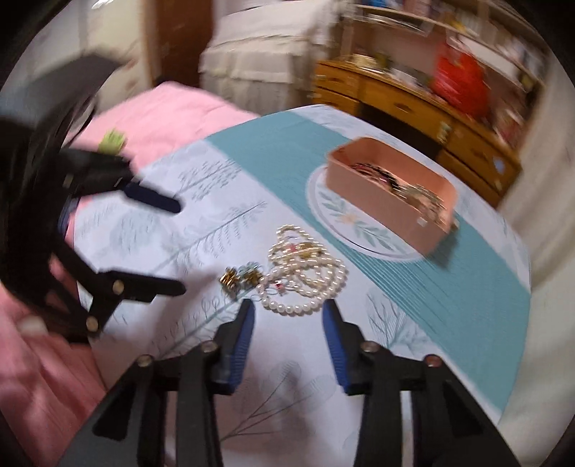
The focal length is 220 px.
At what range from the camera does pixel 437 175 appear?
0.265 m

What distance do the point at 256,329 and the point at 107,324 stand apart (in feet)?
0.538

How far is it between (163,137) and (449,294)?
907 mm

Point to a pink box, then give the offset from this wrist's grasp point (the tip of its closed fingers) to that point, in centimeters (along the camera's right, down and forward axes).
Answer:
(388,201), offset (11.5, -8.9, 10.2)

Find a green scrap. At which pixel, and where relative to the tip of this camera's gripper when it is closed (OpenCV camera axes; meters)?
[113, 140], offset (-0.697, -0.463, 0.461)

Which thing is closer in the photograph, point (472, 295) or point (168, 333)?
point (168, 333)

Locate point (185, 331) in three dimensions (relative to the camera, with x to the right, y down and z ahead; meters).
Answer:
(-0.092, 0.076, 0.173)

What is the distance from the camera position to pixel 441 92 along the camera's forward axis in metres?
0.673

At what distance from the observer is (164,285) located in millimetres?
123

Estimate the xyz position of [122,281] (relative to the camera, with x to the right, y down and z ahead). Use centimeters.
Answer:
(-9.7, 2.0, 10.0)

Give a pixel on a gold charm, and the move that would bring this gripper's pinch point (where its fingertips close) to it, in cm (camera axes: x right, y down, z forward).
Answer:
(232, 278), offset (-5.2, -0.8, 6.4)

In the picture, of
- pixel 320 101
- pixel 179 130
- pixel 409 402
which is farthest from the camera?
pixel 320 101

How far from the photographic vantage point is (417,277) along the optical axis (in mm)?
215

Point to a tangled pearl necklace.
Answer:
(306,273)

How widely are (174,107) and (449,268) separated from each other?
1.242 meters

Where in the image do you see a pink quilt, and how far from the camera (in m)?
[162,119], 0.761 m

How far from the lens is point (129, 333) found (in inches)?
6.41

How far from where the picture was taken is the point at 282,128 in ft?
1.318

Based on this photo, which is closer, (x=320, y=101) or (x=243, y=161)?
(x=243, y=161)

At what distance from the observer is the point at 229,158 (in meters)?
0.328

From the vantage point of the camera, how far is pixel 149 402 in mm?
49

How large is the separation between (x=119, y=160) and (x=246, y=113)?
77.1cm
